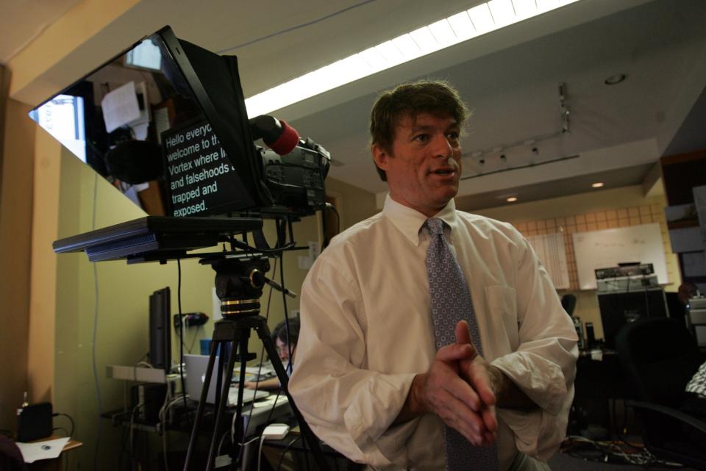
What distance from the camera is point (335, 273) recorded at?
1.02 meters

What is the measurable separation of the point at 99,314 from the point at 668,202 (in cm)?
569

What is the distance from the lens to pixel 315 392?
890mm

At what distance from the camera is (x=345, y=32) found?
6.86 feet

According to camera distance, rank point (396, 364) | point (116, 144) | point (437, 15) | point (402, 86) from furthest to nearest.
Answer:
1. point (437, 15)
2. point (116, 144)
3. point (402, 86)
4. point (396, 364)

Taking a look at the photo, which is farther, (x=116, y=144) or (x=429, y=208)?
(x=116, y=144)

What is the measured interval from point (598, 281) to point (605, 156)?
182cm

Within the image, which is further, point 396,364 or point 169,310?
point 169,310

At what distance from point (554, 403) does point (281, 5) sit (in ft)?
6.23

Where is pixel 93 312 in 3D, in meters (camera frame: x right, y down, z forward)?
(-1.63, 0.48, 2.53)

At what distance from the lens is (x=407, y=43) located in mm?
2260

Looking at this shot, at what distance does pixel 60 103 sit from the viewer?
1.86 metres

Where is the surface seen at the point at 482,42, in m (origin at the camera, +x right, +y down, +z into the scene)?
(0.73, -1.09, 2.28)

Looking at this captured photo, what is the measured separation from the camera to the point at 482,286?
106 centimetres

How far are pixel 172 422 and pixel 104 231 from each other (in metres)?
1.65

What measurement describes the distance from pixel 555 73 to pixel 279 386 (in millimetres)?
2974

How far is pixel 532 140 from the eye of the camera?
449 cm

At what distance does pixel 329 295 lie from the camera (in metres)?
1.00

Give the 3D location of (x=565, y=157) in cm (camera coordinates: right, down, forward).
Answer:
(270, -99, 512)

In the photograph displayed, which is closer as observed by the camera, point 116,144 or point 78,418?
point 116,144

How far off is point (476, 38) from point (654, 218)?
5.42 m

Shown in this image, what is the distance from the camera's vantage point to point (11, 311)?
2.39 metres

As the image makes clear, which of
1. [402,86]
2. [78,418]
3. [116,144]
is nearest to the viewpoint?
[402,86]
